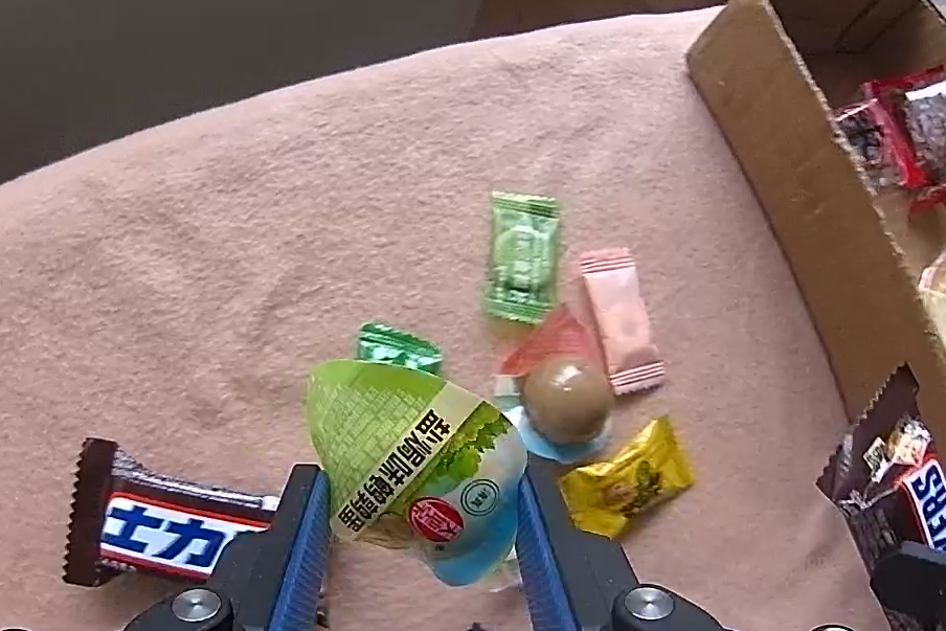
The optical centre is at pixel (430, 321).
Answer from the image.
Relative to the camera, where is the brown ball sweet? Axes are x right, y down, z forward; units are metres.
(0.043, 0.023, 0.188)

